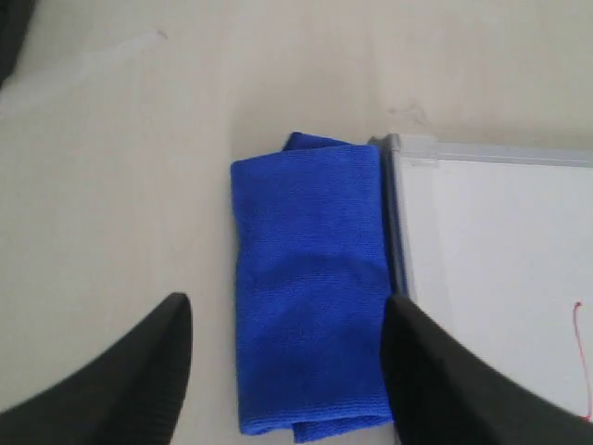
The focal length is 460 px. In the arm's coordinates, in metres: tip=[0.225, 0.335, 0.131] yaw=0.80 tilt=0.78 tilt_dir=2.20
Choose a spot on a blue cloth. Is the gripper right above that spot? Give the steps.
Blue cloth: at (306, 213)
Going straight down, the gripper lands at: (247, 358)
Error right in the image ≈ 0.026 m
Error up in the image ≈ 0.074 m
Image right, in the arm's axes = (cos(yaw), sin(yaw)) = (cos(0.80), sin(0.80)) = (0.697, 0.717)
Image up, in the arm's axes = (-sin(yaw), cos(yaw)) = (-0.717, 0.697)
Move = error right · image right + error up · image up = 0.026 · (0.697, 0.717) + 0.074 · (-0.717, 0.697) = (-0.035, 0.070) m
New position = tip + move = (0.225, 0.335) + (-0.035, 0.070) = (0.190, 0.405) m
Distance to move = √((-0.035)² + 0.070²) = 0.078 m
Lined up (within 0.02 m)? 0.078 ≥ 0.02, so no
